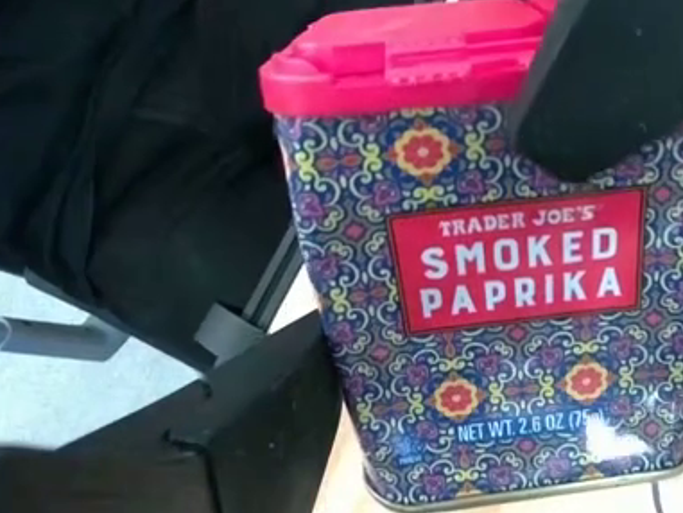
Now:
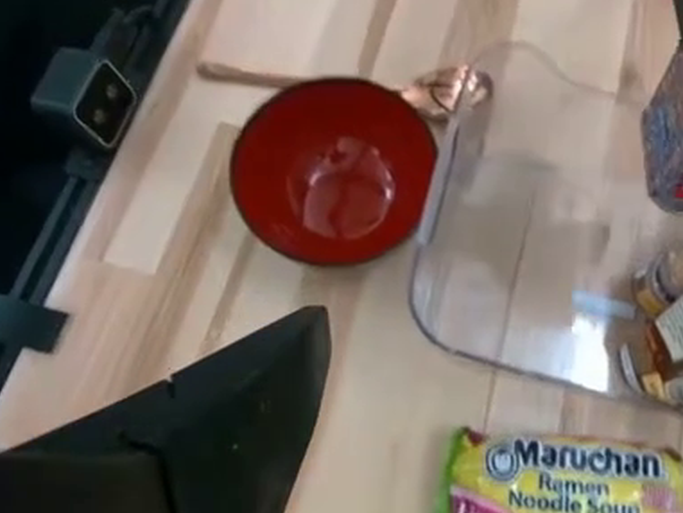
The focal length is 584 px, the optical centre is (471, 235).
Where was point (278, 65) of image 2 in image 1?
hidden
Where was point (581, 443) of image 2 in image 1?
out of view
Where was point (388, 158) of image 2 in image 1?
hidden
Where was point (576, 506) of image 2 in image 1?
out of view
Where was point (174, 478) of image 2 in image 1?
on the gripper
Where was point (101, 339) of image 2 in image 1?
hidden
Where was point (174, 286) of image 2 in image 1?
hidden
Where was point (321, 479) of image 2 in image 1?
out of view
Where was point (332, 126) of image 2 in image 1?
hidden
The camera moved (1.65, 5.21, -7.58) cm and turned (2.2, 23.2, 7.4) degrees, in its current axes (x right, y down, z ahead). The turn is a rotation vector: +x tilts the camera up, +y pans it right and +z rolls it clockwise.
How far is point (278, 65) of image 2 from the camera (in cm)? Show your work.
Match in image 1: hidden, so can't triangulate
Depth by eye: about 41.5 cm
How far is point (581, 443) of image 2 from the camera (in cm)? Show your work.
Match in image 1: out of view, so can't triangulate
Depth by eye: about 32.3 cm
